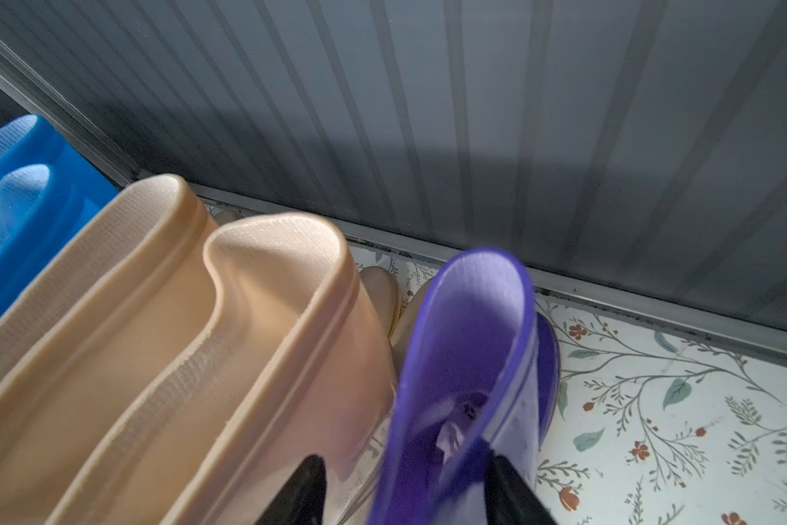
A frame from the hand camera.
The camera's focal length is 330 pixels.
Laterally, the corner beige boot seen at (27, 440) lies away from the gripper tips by 15 centimetres to the left.
